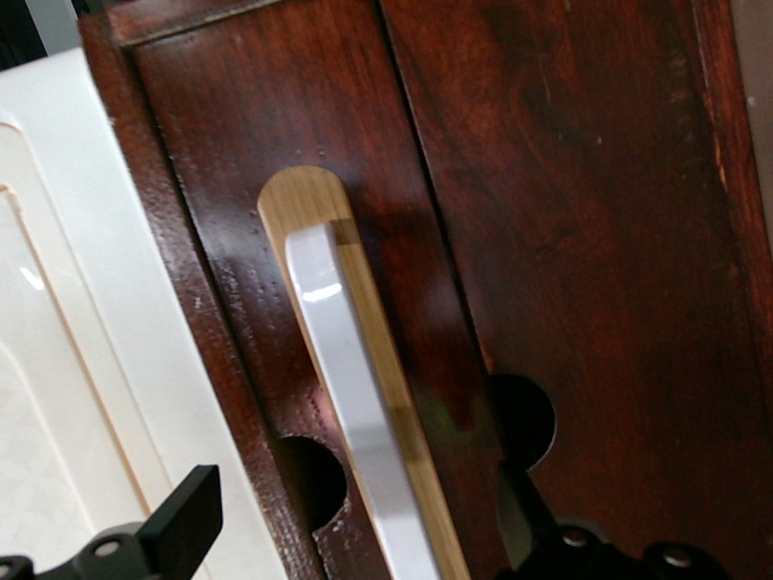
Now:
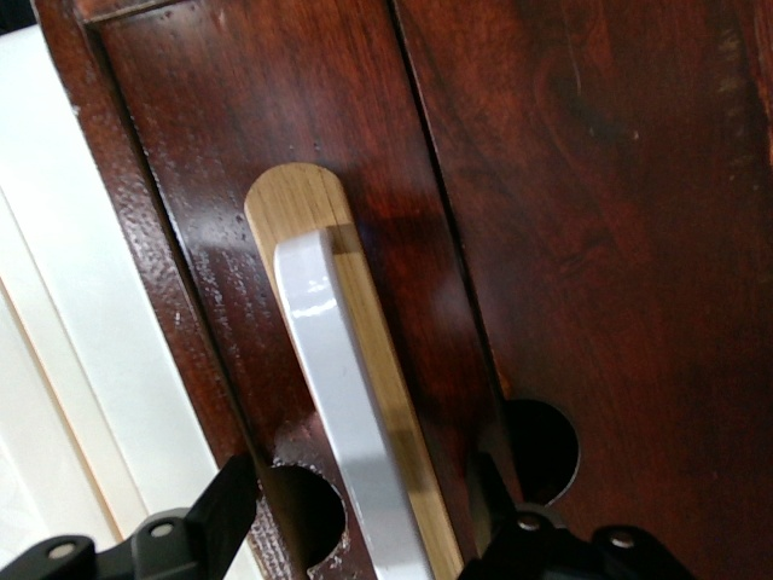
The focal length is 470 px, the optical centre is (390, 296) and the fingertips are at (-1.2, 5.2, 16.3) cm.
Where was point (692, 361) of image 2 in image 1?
[654, 340]
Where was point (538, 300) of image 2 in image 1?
[516, 285]
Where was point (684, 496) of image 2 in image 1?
[650, 461]
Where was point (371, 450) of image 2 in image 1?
[373, 422]
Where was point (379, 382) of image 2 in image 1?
[378, 359]
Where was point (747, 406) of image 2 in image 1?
[703, 379]
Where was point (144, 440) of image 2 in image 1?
[166, 412]
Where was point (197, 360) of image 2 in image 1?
[214, 340]
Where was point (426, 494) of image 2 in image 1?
[420, 462]
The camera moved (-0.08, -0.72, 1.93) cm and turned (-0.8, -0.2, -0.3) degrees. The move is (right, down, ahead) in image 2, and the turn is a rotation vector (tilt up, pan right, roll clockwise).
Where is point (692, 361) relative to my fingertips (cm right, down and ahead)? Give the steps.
Match in image 1: (654, 340)
Lens distortion: small
Without the rotation = (654, 340) rotated by (0.8, 0.2, 0.3) degrees = (656, 335)
Disparity in x = 656 − 692 = -36 px
Pixels from centre = 656 − 390 = 266 px
Depth = (focal length × move right − pixels from centre × move ahead) ÷ disparity = (470 × (-0.08) − 266 × 1.93) ÷ (-36) = (-37.6 − 513.38) ÷ (-36) = -550.98 ÷ (-36) = 15.3 cm
Right of the camera = (x − centre x) × depth ÷ focal length = (692 − 390) × 15.3 ÷ 470 = 9.8 cm
Down from the camera = (y − centre y) × depth ÷ focal length = (361 − 296) × 15.3 ÷ 470 = 2.1 cm
Offset = (right, down, depth) − fingertips = (9.8, 2.1, 15.3) − (-1.2, 5.2, 16.3) = (11.0, -3.1, -1.0) cm
Is that point where the fingertips would close? no
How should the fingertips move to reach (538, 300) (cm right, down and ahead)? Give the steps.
Match in image 1: (516, 285)
Lens distortion: small
Without the rotation = (516, 285) rotated by (0.8, 0.2, 0.3) degrees = (518, 279)
Disparity in y = 279 − 300 = -21 px
Pixels from centre = 279 − 296 = -17 px
Depth = (focal length × move down − pixels from centre × move ahead) ÷ disparity = (470 × (-0.72) − (-17) × 1.93) ÷ (-21) = (-338.4 − (-32.81)) ÷ (-21) = -305.59 ÷ (-21) = 14.6 cm
Right of the camera = (x − centre x) × depth ÷ focal length = (538 − 390) × 14.6 ÷ 470 = 4.6 cm
Down from the camera = (y − centre y) × depth ÷ focal length = (300 − 296) × 14.6 ÷ 470 = 0.1 cm
Offset = (right, down, depth) − fingertips = (4.6, 0.1, 14.6) − (-1.2, 5.2, 16.3) = (5.8, -5.1, -1.7) cm
Is that point where the fingertips would close? no
